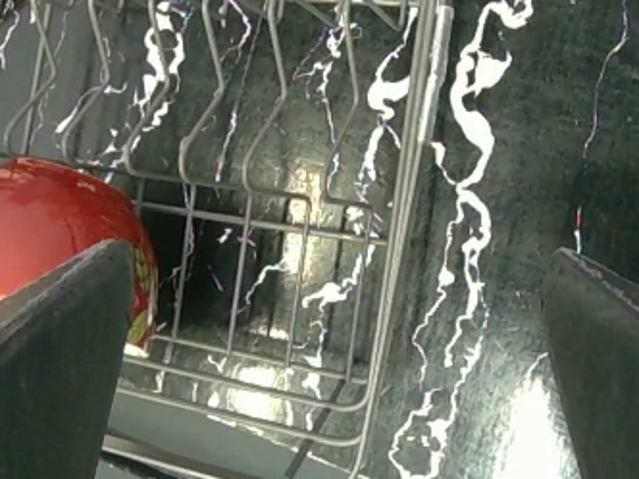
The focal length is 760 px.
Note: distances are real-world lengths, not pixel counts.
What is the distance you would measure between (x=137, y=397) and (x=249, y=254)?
3.87 inches

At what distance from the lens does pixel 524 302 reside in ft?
1.116

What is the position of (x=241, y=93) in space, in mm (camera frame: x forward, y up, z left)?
(385, 76, 40)

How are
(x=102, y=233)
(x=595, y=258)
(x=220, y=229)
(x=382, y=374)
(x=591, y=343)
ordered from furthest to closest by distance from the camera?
(x=220, y=229) > (x=382, y=374) > (x=595, y=258) > (x=102, y=233) > (x=591, y=343)

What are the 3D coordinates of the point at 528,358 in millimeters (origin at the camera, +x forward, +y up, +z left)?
(340, -53, -93)

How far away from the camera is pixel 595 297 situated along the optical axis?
11.9 centimetres

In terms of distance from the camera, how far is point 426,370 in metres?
0.355

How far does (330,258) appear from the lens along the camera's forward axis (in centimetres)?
37.0

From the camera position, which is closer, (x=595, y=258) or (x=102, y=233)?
(x=102, y=233)

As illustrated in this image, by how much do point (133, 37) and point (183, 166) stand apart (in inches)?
3.11

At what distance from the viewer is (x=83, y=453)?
0.421 ft

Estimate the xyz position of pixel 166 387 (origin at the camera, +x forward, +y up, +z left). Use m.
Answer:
(0.400, -0.076, 0.079)

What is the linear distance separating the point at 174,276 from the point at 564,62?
8.68 inches

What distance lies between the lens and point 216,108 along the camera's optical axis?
0.389 m

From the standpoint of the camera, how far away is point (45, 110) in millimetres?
424

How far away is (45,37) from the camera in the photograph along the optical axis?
1.380ft

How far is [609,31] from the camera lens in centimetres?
32.6

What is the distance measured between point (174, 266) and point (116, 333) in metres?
0.255

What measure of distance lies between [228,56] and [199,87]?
22mm

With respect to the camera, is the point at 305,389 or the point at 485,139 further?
the point at 305,389

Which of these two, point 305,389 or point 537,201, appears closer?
point 537,201

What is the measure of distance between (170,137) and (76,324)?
0.287m

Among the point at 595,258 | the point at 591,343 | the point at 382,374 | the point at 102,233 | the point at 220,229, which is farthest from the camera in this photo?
the point at 220,229
